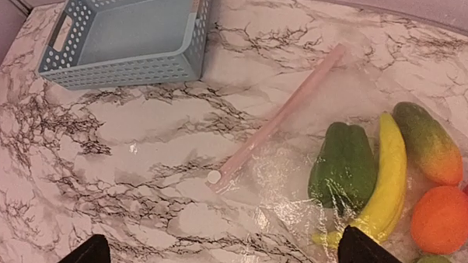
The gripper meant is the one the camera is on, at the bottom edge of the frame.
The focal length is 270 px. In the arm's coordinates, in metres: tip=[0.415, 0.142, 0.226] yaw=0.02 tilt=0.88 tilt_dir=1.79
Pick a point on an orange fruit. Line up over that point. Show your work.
Orange fruit: pixel (442, 213)
Going straight down, the gripper lands at: (265, 231)
Offset right in the picture ~ 0.187 m
Offset up in the picture ~ -0.006 m (measured parallel to the ground, though from here the point appears above the landing spot)
Picture right, in the arm's axes = (cos(yaw), sin(yaw)) = (cos(0.02), sin(0.02)) = (1.000, 0.020)
Picture up, in the arm's axes = (-sin(yaw), cos(yaw)) = (-0.020, 1.000)
Move = offset right * picture right + offset up * picture up = 0.187 * (1.000, 0.020) + (-0.006) * (-0.020, 1.000) = (0.187, -0.002) m
Goal = tip + move = (0.415, 0.142) + (0.187, -0.002) = (0.602, 0.140) m
Length of the move = sqrt(0.187**2 + (-0.002)**2) = 0.187 m
Lined up before moving (within 0.02 m)? 0.187 >= 0.02, so no
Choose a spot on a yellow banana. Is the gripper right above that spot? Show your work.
Yellow banana: pixel (377, 219)
Going straight down, the gripper lands at: (265, 231)
Offset right in the picture ~ 0.112 m
Offset up in the picture ~ 0.002 m
Picture right, in the arm's axes = (cos(yaw), sin(yaw)) = (cos(0.02), sin(0.02)) = (1.000, 0.020)
Picture up, in the arm's axes = (-sin(yaw), cos(yaw)) = (-0.020, 1.000)
Move = offset right * picture right + offset up * picture up = 0.112 * (1.000, 0.020) + 0.002 * (-0.020, 1.000) = (0.112, 0.004) m
Goal = tip + move = (0.415, 0.142) + (0.112, 0.004) = (0.527, 0.146) m
Length of the move = sqrt(0.112**2 + 0.004**2) = 0.112 m
Lined up (within 0.02 m)? 0.112 >= 0.02, so no
